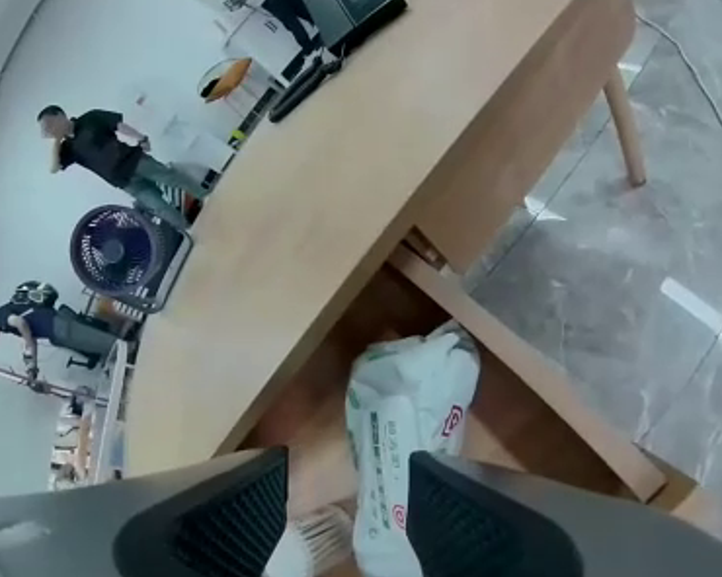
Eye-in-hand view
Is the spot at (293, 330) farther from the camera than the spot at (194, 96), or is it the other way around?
spot at (194, 96)
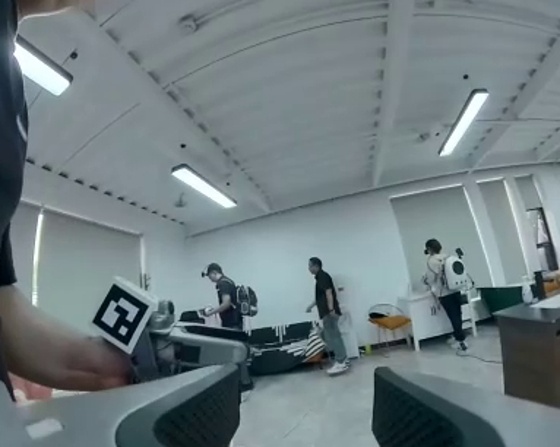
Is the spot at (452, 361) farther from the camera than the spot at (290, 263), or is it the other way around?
spot at (290, 263)
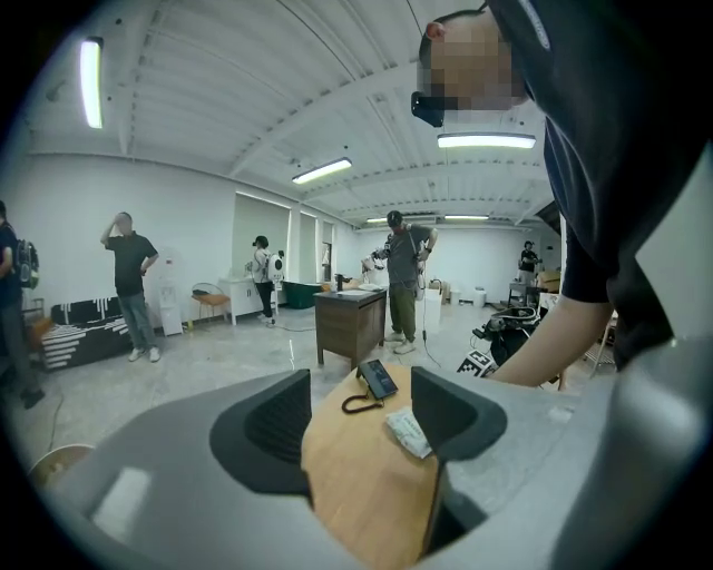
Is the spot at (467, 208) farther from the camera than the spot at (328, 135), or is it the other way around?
spot at (467, 208)
